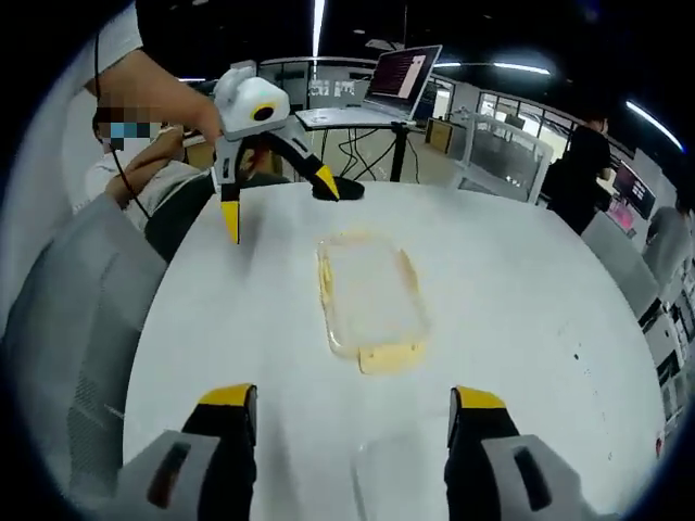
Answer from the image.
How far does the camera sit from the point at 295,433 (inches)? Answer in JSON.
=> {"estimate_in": 6.0}
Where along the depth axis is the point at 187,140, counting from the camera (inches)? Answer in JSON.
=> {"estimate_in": 45.6}
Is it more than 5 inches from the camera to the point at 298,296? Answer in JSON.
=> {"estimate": true}
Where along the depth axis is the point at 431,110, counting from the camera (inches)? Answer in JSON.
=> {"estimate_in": 144.9}
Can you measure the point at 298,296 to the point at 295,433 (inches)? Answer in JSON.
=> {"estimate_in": 5.8}
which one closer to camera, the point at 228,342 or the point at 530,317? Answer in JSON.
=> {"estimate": "point at 228,342"}
